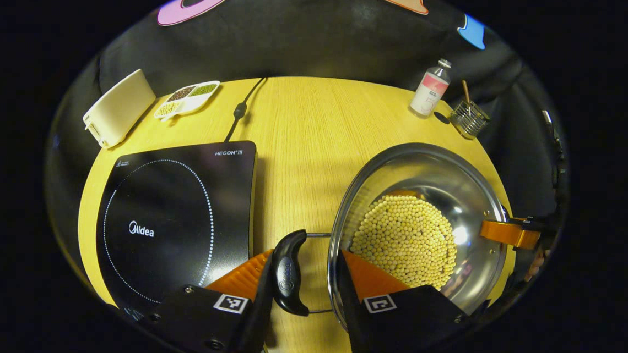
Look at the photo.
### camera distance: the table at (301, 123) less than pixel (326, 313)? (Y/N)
N

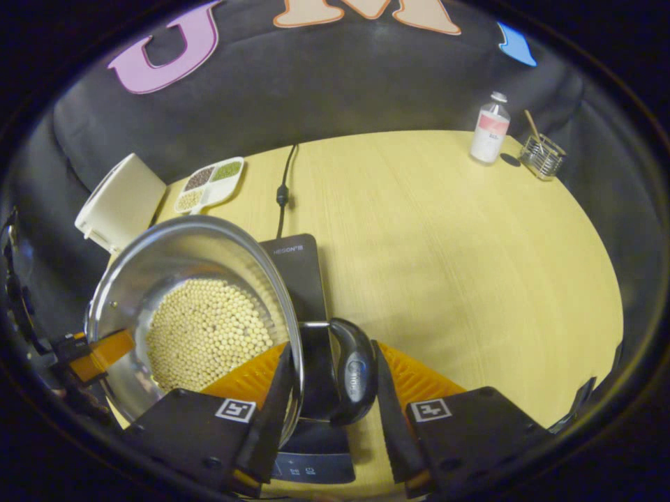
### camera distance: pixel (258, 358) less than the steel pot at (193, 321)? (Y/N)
Y

